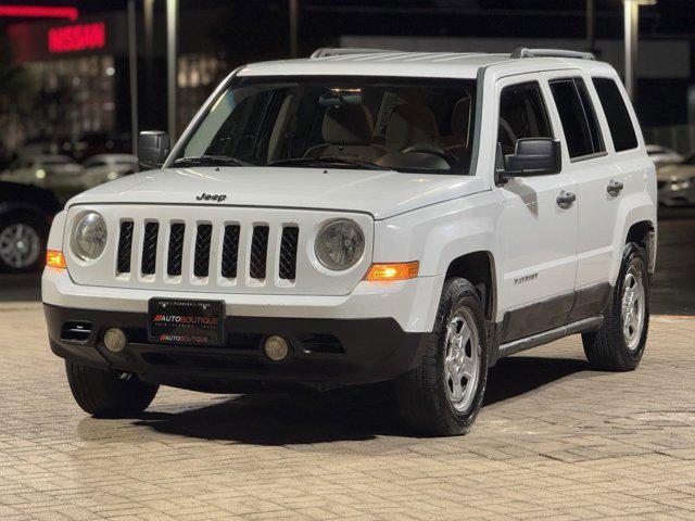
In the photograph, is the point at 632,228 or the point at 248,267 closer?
the point at 248,267

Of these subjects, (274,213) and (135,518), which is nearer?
(135,518)

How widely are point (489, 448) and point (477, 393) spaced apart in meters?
0.60

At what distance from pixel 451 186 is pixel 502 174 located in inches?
23.4

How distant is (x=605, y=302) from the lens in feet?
35.2

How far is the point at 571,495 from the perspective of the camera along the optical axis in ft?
23.8

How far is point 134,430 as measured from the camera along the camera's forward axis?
9.05 meters

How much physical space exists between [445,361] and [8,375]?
3.70 meters

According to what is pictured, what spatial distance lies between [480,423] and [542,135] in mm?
1838

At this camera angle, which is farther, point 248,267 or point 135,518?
point 248,267

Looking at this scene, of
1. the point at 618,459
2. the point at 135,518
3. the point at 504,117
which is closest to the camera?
the point at 135,518

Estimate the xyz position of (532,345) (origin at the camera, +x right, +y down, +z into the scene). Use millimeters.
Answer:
(1035, 477, 9867)

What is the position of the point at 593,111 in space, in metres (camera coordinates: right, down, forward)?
(1.51, -0.92, 10.84)

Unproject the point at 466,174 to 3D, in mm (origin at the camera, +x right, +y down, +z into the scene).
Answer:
(609, -442, 9031)

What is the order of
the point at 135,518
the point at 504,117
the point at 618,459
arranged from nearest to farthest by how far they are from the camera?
the point at 135,518 → the point at 618,459 → the point at 504,117

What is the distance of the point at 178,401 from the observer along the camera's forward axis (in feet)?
33.1

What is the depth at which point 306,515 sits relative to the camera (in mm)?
6883

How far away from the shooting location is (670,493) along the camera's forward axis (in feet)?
23.9

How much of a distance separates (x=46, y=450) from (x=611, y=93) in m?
4.72

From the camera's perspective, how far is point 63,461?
26.8ft

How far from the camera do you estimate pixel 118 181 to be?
358 inches

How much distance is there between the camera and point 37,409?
32.0 ft

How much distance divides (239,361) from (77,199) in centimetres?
120
